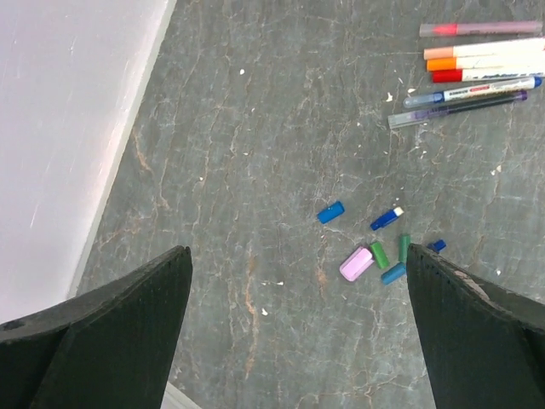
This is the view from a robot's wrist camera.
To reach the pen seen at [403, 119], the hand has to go right.
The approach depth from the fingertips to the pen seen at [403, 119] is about 0.258 metres.
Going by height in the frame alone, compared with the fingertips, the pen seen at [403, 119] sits higher.
